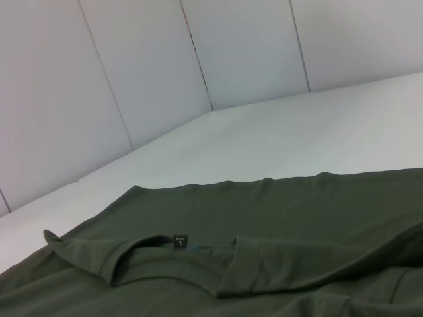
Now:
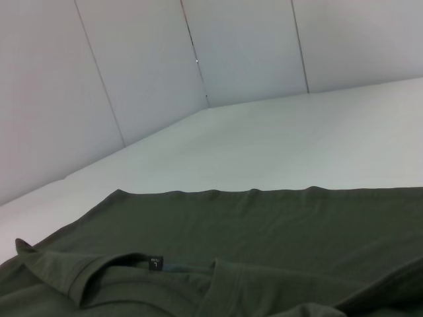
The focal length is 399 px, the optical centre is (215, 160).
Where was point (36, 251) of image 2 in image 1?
[63, 241]
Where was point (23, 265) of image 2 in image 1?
[53, 252]
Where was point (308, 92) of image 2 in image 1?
[309, 91]
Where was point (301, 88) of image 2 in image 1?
[302, 88]
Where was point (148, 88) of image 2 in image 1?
[155, 93]
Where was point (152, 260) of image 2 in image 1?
[177, 239]
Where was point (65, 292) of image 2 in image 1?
[96, 273]
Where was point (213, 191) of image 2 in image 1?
[228, 182]
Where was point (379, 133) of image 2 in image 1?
[382, 123]
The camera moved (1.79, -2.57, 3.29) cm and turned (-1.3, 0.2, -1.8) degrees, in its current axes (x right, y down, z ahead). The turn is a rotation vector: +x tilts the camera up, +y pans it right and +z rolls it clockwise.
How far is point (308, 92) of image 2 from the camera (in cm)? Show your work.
Same point in image 1: (309, 91)
Lens distortion: small
With the camera's turn undone = (309, 91) rotated by (1.3, -0.2, 1.8) degrees = (310, 85)
Shift in y = 85 - 92 = -7 px, too small to triangulate
Depth by eye ≈ 115.0 cm
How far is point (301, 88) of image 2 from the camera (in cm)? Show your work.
Same point in image 1: (302, 88)
Lens distortion: small
With the camera's turn undone = (302, 88) rotated by (1.3, -0.2, 1.8) degrees = (303, 81)
Shift in y = 81 - 88 = -7 px, too small to triangulate
Depth by eye ≈ 115.5 cm
